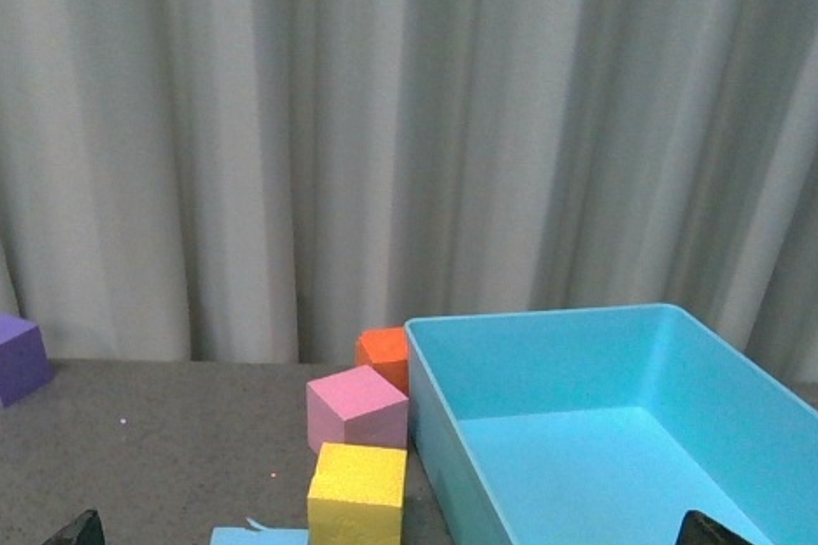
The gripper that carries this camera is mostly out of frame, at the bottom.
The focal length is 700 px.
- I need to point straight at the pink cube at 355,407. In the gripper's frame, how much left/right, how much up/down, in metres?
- right: 0.02 metres / down: 0.21 metres
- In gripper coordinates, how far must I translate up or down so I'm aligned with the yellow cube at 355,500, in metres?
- down: 0.21 metres
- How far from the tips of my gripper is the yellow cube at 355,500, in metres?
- about 0.33 metres
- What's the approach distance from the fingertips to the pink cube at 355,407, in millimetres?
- about 357 millimetres
